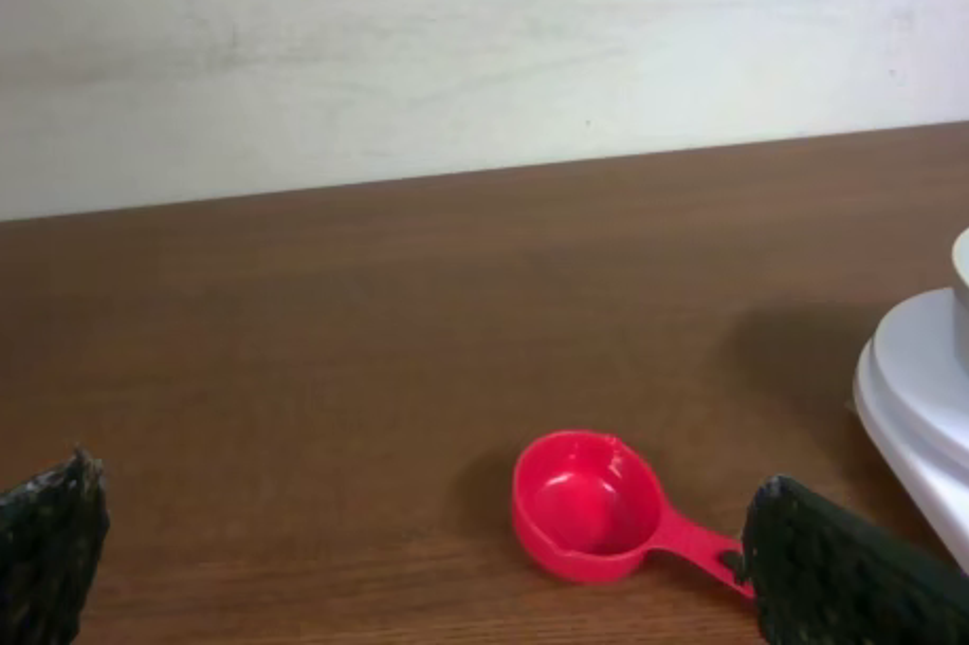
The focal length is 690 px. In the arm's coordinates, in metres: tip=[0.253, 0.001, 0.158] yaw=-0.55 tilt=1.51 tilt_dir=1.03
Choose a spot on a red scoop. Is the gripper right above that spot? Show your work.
Red scoop: at (593, 514)
Going straight down, the gripper lands: below the picture
Gap right in the picture ≈ 0.047 m
Gap up in the picture ≈ 0.130 m
Picture right, in the arm's axes = (cos(yaw), sin(yaw)) = (cos(-0.55), sin(-0.55)) = (0.853, -0.523)
Picture up, in the arm's axes = (-sin(yaw), cos(yaw)) = (0.523, 0.853)
Move = gap right · picture right + gap up · picture up = 0.047 · (0.853, -0.523) + 0.130 · (0.523, 0.853) = (0.108, 0.086) m
Goal = tip + move = (0.253, 0.001) + (0.108, 0.086) = (0.361, 0.087) m
Length of the move = √(0.108² + 0.086²) = 0.138 m
Lined up (within 0.02 m)? 0.138 ≥ 0.02, so no
